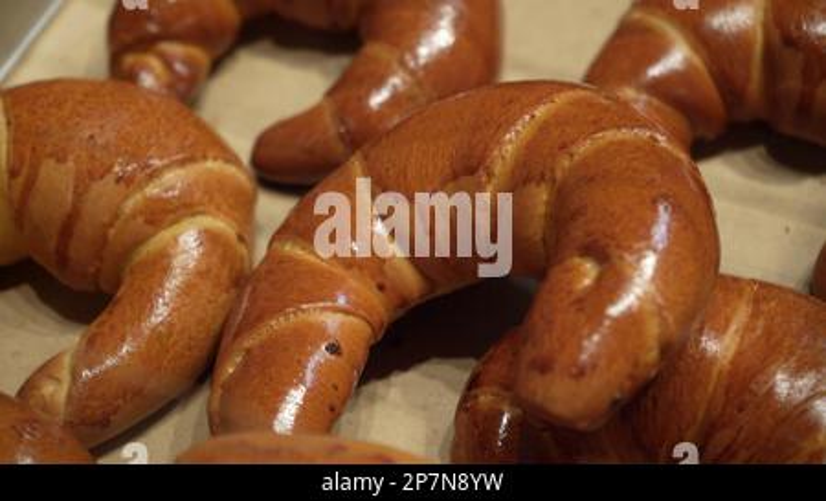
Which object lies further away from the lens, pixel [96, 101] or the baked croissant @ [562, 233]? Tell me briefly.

Pixel [96, 101] is the more distant one.

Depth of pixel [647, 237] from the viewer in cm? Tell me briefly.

The camera is 40.2 centimeters from pixel [647, 237].

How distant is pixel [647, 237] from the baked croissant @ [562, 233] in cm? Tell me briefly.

Around 2.5 centimeters, point to point.

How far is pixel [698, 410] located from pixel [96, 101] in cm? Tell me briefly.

19.3 centimeters

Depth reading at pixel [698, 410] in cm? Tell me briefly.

Close to 42.5 centimeters.

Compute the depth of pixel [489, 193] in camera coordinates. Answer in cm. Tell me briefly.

That's 44.5 centimeters.

